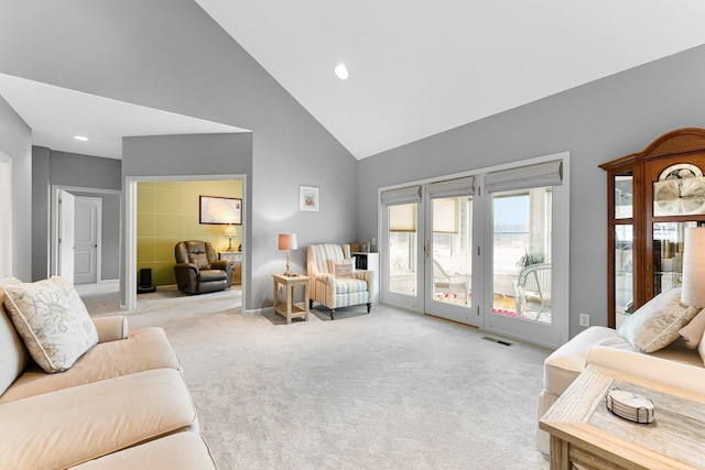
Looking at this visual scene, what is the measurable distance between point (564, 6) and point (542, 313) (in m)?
2.77

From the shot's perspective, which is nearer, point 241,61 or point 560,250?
point 560,250

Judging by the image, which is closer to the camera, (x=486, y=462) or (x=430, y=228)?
(x=486, y=462)

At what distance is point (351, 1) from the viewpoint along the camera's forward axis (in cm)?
311

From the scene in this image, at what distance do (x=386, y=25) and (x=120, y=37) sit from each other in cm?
295

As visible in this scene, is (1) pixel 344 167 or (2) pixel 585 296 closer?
(2) pixel 585 296

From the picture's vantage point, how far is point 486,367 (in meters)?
2.77

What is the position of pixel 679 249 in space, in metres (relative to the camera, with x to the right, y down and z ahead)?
(2.34, 0.10, 2.26)

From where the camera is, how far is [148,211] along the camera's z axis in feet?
21.4

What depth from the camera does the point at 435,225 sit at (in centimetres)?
444

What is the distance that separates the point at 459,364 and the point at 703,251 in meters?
1.93

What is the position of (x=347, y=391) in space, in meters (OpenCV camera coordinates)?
(-0.04, 1.16, 2.33)

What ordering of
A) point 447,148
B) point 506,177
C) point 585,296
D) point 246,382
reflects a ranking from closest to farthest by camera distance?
point 246,382, point 585,296, point 506,177, point 447,148

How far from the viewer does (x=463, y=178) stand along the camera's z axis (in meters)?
3.98

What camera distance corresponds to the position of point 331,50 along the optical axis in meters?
3.75

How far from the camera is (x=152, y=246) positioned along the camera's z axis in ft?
21.6

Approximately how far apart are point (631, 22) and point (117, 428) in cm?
391

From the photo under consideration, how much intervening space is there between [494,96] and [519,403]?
2.97 m

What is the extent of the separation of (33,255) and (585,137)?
25.4 ft

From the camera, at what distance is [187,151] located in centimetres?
460

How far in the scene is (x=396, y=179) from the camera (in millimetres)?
4973

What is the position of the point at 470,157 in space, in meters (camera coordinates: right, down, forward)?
(1.46, -0.95, 3.91)

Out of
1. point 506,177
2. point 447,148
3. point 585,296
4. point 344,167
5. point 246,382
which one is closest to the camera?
point 246,382
